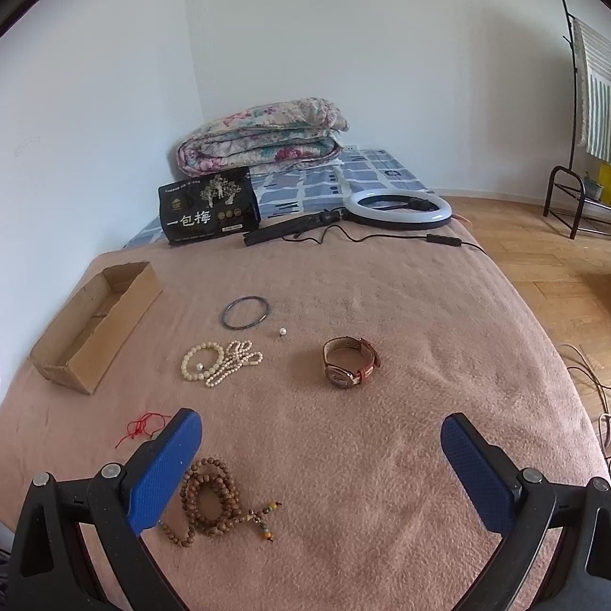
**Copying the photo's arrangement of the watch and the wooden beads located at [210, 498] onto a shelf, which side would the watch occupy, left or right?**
right

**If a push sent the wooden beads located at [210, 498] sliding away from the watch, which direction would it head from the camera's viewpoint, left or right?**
left

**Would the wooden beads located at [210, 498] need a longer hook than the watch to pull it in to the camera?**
no

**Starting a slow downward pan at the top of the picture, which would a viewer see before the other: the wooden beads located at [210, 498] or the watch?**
the watch

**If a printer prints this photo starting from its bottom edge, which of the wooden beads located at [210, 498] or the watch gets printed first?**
the wooden beads

